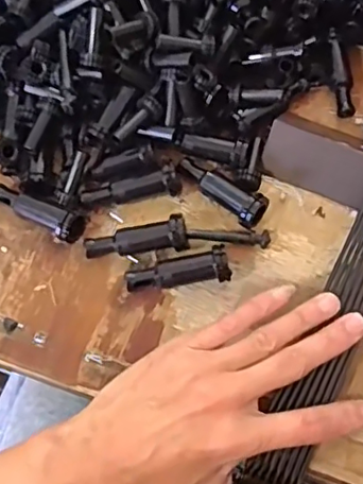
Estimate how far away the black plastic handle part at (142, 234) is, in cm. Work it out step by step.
Opposite edges: (84, 241), (187, 231)
Physical size ≈ 6.8 cm
Size in the image = sqrt((187 - 84)^2 + (241 - 231)^2) = 103 px
Focal length ≈ 620 px
Distance = focal length * physical size / size in the image = 620 * 6.8 / 103 = 40.9 cm
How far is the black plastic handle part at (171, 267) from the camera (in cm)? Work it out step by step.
Opposite edges: (126, 287), (228, 261)
Physical size ≈ 6.7 cm
Size in the image = sqrt((228 - 126)^2 + (287 - 261)^2) = 105 px
Distance = focal length * physical size / size in the image = 620 * 6.7 / 105 = 39.6 cm
